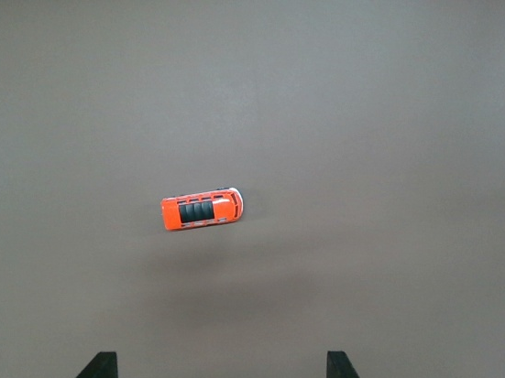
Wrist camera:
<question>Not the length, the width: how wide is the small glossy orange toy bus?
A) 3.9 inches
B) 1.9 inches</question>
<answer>B</answer>
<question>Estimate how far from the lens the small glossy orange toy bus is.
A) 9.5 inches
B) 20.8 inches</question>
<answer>B</answer>
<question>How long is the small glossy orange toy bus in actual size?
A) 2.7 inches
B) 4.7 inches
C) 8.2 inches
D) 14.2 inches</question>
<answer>B</answer>
